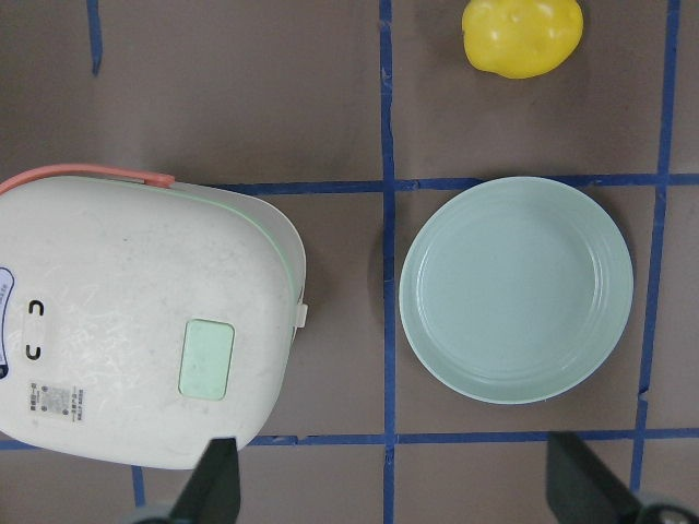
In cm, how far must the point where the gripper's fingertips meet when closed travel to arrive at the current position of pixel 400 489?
37.5

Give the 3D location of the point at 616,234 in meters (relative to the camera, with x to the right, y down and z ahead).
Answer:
(0.223, -0.021, 0.431)

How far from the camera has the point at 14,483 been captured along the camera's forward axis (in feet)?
1.628

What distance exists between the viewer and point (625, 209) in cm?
44.5

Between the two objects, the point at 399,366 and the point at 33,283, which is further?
the point at 399,366

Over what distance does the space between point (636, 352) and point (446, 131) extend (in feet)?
0.887

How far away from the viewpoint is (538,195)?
1.402 ft

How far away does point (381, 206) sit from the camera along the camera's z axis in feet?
1.466

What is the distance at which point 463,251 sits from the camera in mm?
442

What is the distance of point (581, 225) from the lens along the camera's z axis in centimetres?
43.4

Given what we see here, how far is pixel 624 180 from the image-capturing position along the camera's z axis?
44.1cm

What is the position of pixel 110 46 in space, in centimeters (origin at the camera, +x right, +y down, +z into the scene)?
(-20.7, -18.0, 42.5)

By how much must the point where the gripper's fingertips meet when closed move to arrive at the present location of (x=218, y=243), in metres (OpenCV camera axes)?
(-0.084, -0.068, 0.111)

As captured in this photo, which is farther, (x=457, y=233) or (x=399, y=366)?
(x=399, y=366)

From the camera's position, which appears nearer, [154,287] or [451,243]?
[154,287]

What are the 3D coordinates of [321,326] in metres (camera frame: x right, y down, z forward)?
(-0.032, 0.063, 0.466)

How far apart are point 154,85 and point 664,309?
1.625 ft

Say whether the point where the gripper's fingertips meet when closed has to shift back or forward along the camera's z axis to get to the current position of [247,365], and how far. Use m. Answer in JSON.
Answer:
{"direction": "forward", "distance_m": 0.121}

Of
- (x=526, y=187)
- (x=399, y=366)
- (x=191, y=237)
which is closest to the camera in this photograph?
(x=191, y=237)

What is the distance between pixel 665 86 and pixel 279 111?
33.0 cm

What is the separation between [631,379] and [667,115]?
0.789ft

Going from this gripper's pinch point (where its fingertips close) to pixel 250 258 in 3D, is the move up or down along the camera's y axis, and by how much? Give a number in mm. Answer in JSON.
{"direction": "up", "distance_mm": 60}

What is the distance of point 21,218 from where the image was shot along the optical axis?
0.267m

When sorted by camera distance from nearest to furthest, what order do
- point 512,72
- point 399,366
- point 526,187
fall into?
1. point 512,72
2. point 526,187
3. point 399,366

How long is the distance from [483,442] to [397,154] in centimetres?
28.5

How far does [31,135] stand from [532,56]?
1.391ft

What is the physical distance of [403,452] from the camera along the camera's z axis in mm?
487
